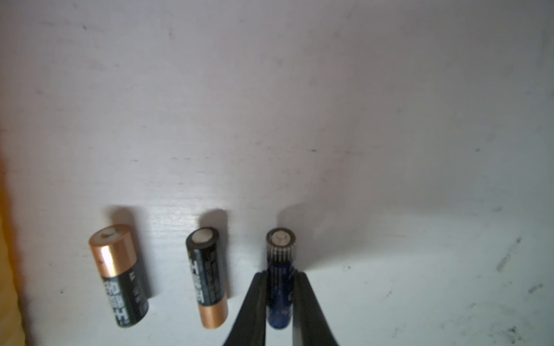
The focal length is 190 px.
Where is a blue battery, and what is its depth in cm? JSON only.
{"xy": [280, 239], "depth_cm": 8.4}
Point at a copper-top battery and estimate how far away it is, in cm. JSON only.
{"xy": [110, 243], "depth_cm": 7.9}
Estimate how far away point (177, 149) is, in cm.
7.6
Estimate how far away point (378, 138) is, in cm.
7.7
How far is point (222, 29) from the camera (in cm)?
6.3
